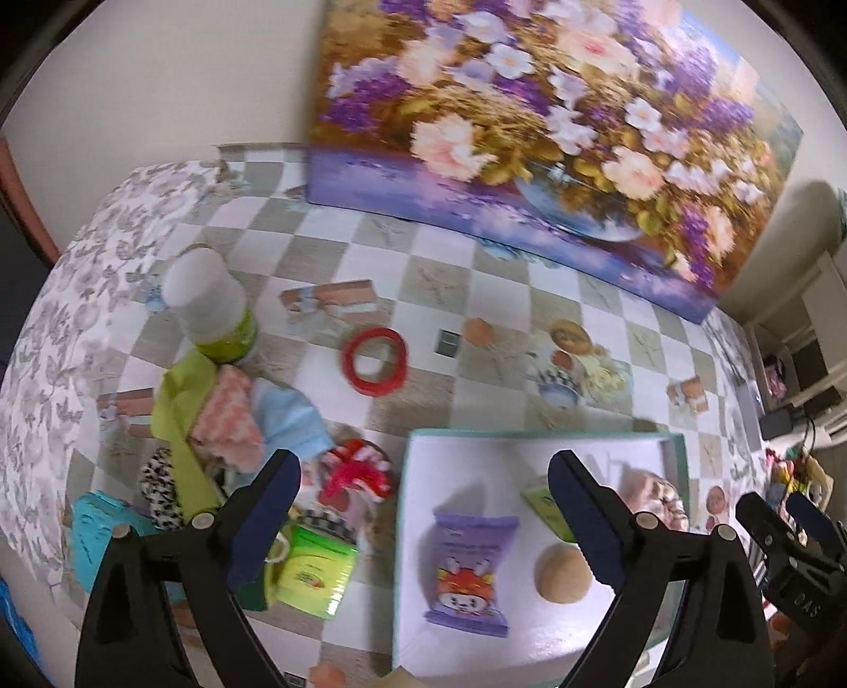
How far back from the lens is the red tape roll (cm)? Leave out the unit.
26
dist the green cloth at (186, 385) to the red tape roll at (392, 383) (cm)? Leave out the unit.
17
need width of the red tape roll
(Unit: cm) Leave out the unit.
5
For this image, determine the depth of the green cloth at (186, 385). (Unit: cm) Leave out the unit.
21
